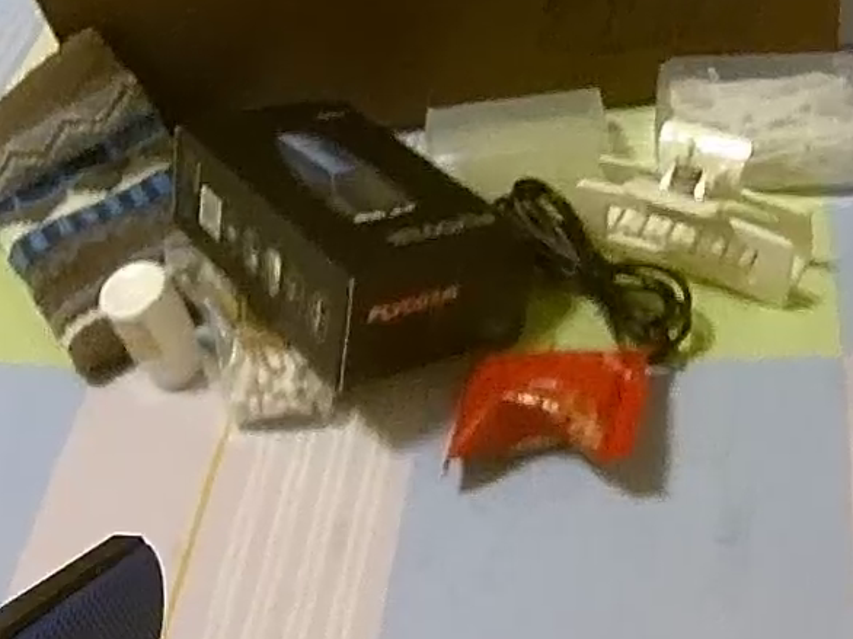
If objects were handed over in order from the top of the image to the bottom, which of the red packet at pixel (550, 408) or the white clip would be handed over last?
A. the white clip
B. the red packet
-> B
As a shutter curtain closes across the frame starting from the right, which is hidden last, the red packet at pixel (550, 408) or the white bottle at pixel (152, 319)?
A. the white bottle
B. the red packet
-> A
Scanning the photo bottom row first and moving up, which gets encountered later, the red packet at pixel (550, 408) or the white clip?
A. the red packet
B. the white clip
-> B
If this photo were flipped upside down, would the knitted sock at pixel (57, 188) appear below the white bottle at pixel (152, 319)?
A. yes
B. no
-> A
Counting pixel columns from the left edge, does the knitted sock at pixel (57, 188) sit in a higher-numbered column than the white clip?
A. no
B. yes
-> A
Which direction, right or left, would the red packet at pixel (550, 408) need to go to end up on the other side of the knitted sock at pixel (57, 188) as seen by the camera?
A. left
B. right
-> A
